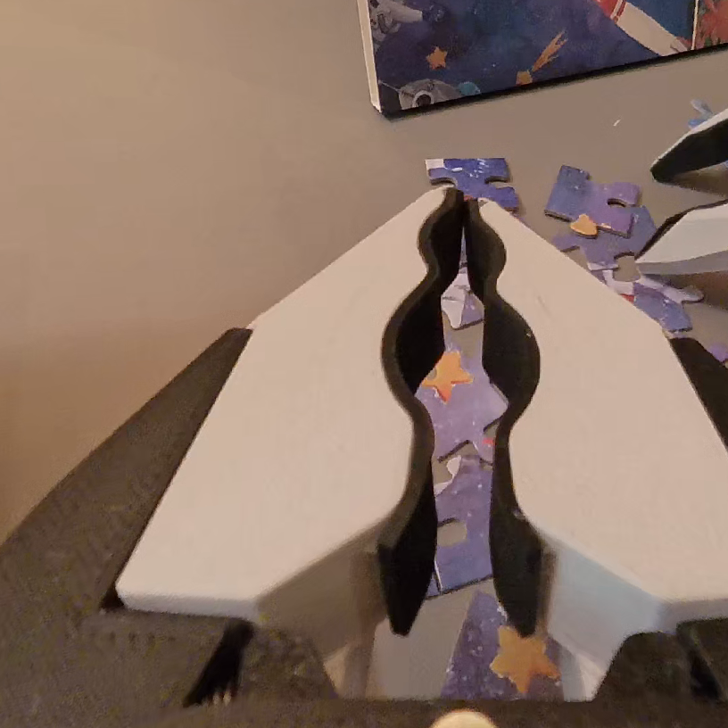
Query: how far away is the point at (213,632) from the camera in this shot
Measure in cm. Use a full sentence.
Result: Along the camera's viewing axis, the point at (213,632) is 6.8 cm out.
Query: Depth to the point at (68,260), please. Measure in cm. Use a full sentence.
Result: The distance between the lens and the point at (68,260) is 24.5 cm.
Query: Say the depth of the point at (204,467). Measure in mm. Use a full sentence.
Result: From the lens, the point at (204,467) is about 82 mm away.
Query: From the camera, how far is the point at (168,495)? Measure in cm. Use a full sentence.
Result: From the lens, the point at (168,495) is about 8.0 cm away.
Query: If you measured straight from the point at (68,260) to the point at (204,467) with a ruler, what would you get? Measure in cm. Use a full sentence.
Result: The actual distance between the point at (68,260) and the point at (204,467) is close to 18.5 cm.
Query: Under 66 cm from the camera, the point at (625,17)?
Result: Yep.
